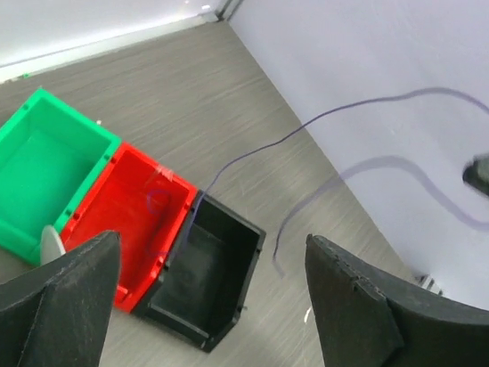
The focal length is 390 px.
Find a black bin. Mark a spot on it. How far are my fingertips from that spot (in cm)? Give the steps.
Where the fingertips would meet: pixel (211, 241), depth ≈ 14.9 cm
Black bin: pixel (193, 301), depth ≈ 55.4 cm
Ahead = object depth − fingertip depth = 55.4 − 14.9 = 40.5 cm
Right of the fingertips ≈ -3.3 cm
Down from the fingertips ≈ 13.6 cm
Straight-line distance = √(ahead² + right² + down²) = √(40.5² + (-3.3)² + 13.6²) = 42.8 cm
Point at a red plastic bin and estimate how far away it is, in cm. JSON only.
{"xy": [138, 200], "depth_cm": 57.0}
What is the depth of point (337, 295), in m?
0.108
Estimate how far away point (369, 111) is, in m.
0.739
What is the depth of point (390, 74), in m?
0.684
